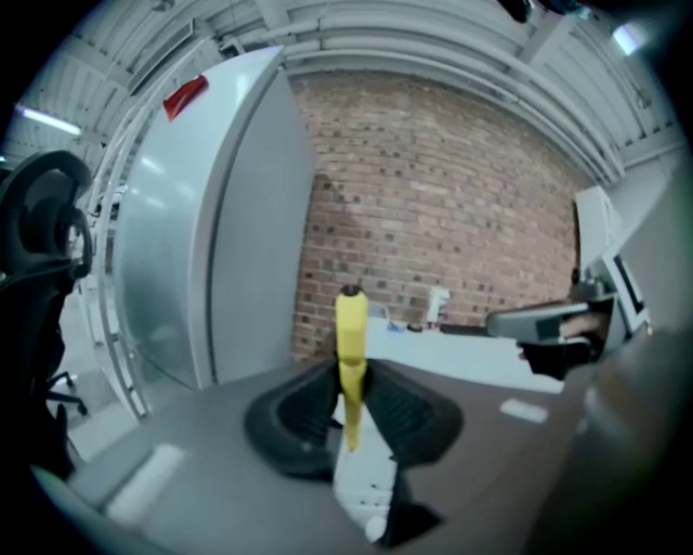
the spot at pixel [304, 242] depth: 0.788 meters
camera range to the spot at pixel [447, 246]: 0.734 meters
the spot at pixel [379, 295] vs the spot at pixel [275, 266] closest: The spot at pixel [275, 266]
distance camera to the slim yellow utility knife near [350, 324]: 0.078 meters
